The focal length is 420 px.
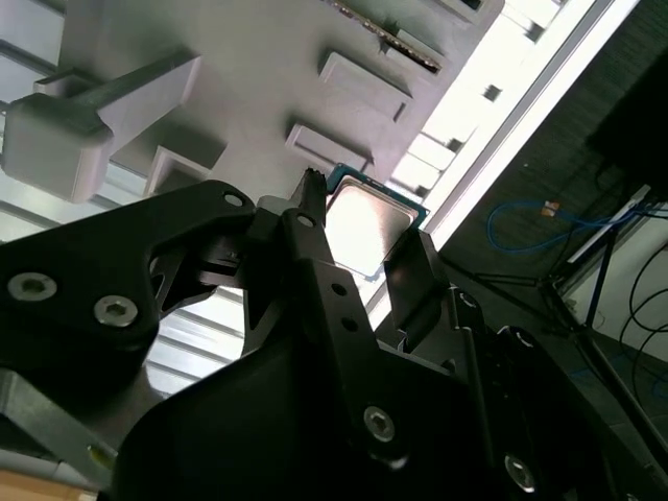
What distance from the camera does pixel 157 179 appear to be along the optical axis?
251 mm

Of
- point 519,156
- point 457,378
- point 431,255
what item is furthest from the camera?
point 519,156

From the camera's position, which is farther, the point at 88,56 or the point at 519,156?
the point at 519,156

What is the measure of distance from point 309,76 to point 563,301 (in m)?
1.19

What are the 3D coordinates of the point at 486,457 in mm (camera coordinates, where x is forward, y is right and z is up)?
(69, 26, -36)

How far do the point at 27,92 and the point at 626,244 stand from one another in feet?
4.54

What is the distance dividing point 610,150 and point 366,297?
1138 millimetres

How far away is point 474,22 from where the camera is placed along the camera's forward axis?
215 mm

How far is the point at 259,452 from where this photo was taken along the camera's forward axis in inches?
2.36

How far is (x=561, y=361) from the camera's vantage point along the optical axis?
163.9 centimetres

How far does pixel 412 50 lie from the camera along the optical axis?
0.22 meters

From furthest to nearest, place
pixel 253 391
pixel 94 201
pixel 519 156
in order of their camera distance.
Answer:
pixel 519 156 → pixel 94 201 → pixel 253 391

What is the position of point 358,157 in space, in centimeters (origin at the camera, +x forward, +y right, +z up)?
(27.2, 1.7, 5.9)

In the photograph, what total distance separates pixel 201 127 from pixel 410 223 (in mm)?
180

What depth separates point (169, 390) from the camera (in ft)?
1.40

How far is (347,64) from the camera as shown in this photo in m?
0.24

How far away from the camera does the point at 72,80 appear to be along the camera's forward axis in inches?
9.58

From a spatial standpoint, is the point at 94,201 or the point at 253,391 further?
the point at 94,201

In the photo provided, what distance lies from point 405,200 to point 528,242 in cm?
133.7

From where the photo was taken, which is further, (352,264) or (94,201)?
(94,201)

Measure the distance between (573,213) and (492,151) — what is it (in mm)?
1174

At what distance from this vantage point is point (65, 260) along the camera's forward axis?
0.232 feet

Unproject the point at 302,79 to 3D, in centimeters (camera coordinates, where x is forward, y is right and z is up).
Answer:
(25.5, -1.9, 10.3)
